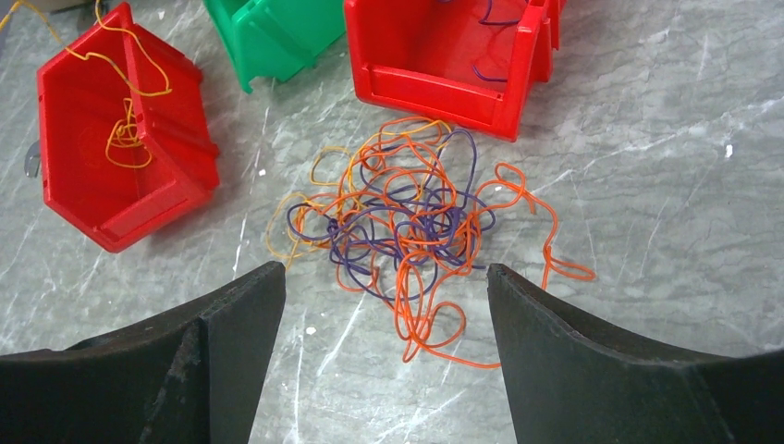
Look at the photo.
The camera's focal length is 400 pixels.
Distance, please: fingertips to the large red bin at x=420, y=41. Roughly 22.6 centimetres
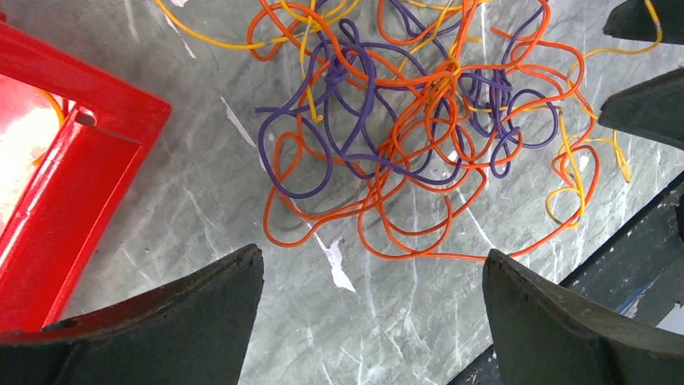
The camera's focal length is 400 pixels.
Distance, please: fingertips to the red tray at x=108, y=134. Roughly 9.1 centimetres
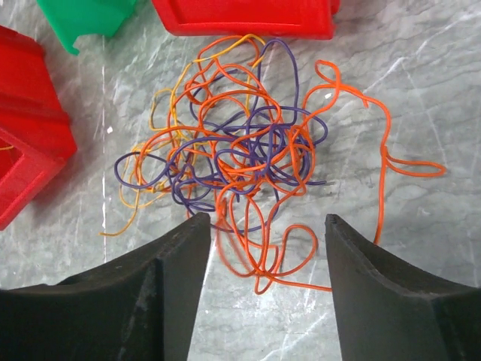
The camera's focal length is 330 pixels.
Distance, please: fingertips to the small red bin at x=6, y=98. Roughly 26.3 centimetres
